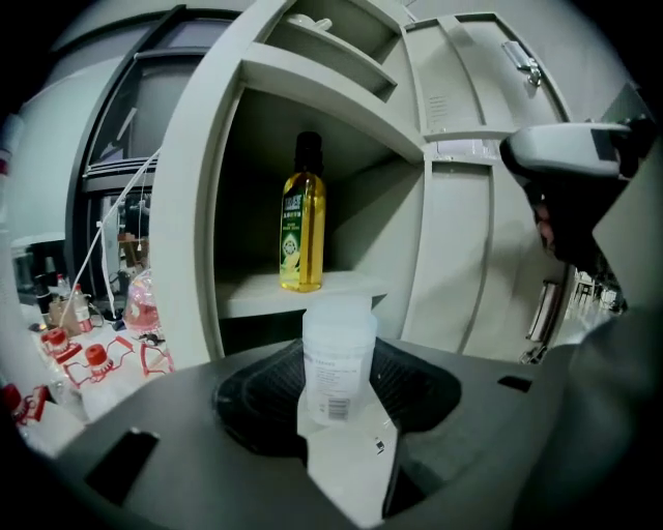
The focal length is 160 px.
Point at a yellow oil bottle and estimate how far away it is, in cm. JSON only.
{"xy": [301, 233], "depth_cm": 17.7}
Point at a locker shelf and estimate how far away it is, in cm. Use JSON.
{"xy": [261, 299], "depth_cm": 15.7}
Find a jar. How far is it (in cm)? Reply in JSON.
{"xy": [337, 357], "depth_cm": 7.6}
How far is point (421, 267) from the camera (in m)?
0.21
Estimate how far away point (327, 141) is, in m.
0.20
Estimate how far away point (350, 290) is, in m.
0.22
